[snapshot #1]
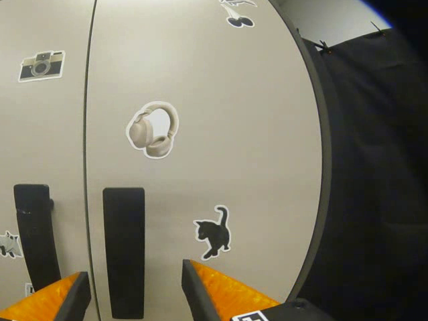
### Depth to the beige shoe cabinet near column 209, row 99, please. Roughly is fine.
235mm.

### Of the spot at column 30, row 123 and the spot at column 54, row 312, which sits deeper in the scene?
The spot at column 30, row 123.

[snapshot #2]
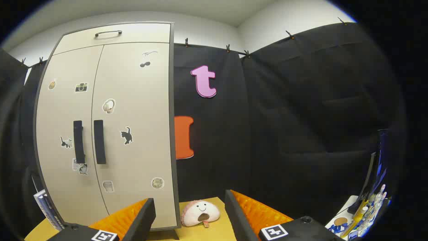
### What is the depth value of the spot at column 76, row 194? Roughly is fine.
294mm.

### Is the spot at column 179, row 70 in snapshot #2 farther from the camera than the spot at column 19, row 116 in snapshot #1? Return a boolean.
True

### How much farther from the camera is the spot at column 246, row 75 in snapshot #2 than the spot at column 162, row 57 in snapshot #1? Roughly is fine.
1108mm.

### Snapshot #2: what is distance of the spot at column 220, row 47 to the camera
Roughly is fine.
1330mm.

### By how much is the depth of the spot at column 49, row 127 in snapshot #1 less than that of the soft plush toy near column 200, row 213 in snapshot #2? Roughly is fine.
489mm.

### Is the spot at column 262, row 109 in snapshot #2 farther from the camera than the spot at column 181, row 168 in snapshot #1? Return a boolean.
True

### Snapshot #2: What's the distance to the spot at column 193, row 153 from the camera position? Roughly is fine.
1119mm.

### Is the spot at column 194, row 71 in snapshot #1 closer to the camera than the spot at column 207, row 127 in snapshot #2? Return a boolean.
True

